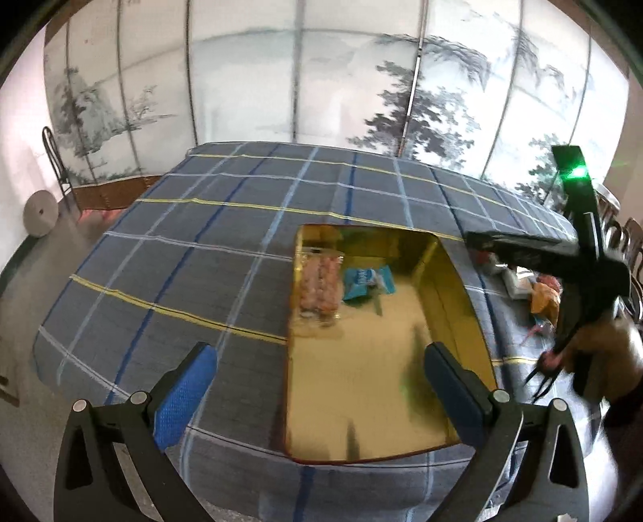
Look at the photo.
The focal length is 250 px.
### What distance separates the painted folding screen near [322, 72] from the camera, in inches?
31.1

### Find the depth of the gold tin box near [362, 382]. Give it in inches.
8.3

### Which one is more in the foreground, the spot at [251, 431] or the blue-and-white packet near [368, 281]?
spot at [251, 431]

